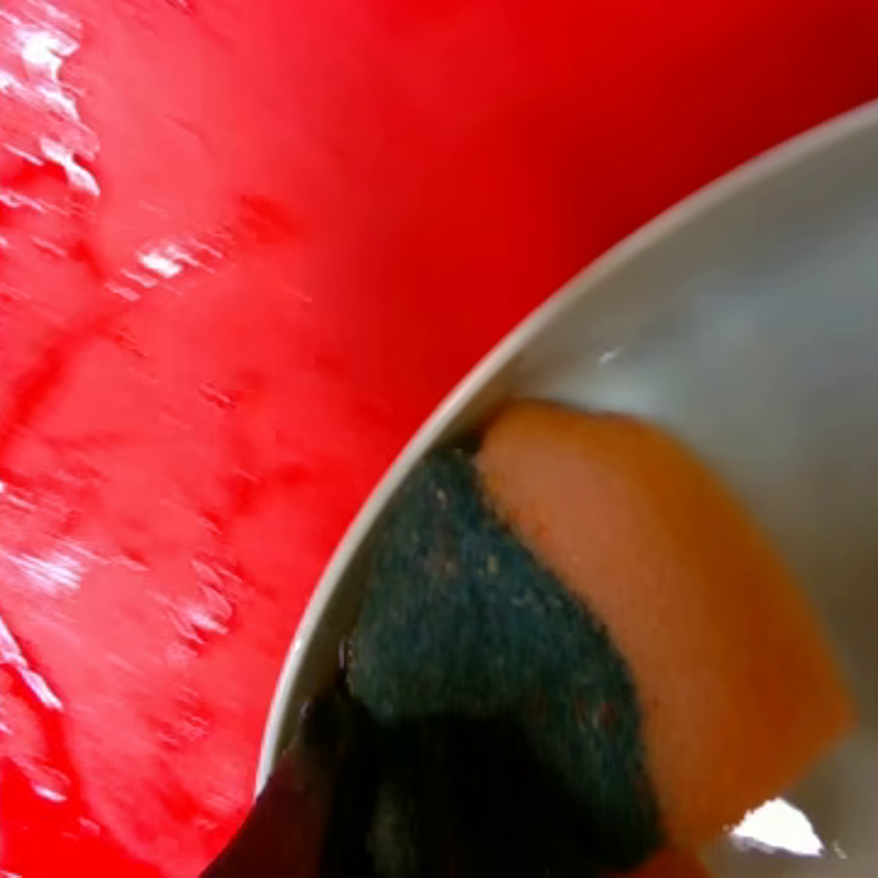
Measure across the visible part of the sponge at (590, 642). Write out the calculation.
Physical size ~ 5.1 cm
Edges: (418, 470), (754, 806)
Size in pixels = sqrt((754 - 418)**2 + (806 - 470)**2) = 475 px
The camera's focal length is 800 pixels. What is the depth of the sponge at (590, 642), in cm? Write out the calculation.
Depth = focal length * physical size / size in pixels = 800 * 5.1 / 475 = 8.6 cm
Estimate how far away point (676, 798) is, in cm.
8.0
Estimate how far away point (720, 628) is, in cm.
8.5
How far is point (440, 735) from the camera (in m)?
0.078
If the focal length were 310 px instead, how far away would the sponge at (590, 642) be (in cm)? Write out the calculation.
Depth = focal length * physical size / size in pixels = 310 * 5.1 / 475 = 3.3 cm
